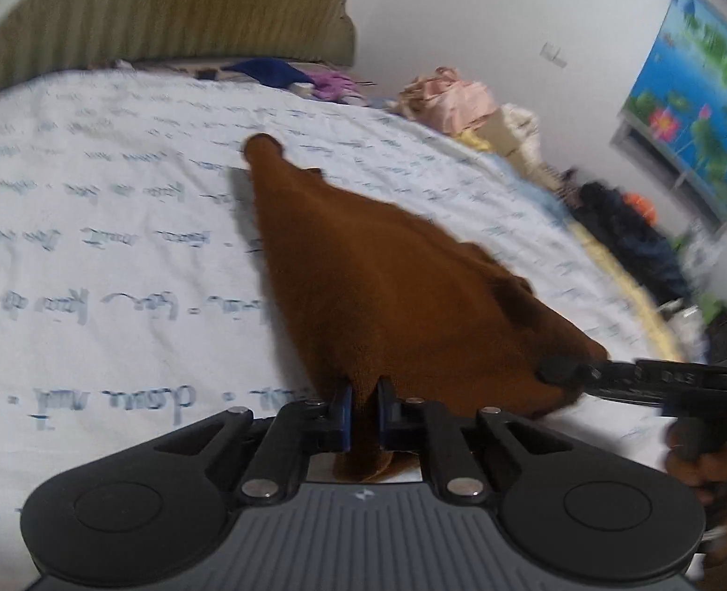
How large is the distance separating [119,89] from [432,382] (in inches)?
23.20

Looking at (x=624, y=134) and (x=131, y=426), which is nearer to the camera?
(x=131, y=426)

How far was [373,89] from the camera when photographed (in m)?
1.482

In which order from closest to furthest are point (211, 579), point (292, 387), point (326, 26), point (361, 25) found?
point (211, 579) < point (292, 387) < point (326, 26) < point (361, 25)

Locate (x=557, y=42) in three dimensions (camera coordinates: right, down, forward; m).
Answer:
(1.165, -1.528, 1.446)

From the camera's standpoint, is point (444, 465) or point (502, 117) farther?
point (502, 117)

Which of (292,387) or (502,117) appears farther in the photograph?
(502,117)

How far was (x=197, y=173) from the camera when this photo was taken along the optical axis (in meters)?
0.299

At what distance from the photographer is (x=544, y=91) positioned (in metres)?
1.647

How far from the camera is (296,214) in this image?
0.243m

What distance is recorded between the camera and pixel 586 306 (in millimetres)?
397

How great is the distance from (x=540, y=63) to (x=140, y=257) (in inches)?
90.00

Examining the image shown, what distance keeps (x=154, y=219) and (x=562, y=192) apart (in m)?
1.074

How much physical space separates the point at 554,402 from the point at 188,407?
8.93 inches

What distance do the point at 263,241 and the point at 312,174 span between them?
4.46 inches

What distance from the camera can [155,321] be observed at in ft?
0.582

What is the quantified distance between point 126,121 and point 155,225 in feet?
0.722

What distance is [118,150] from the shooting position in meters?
0.275

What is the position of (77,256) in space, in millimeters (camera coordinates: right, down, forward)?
(-196, -27, 179)

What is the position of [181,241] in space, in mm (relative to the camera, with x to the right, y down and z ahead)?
(-134, -40, 230)

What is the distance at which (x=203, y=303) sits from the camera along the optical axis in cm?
20.2

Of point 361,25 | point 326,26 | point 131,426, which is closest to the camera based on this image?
point 131,426

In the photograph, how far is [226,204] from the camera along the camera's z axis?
0.283 metres
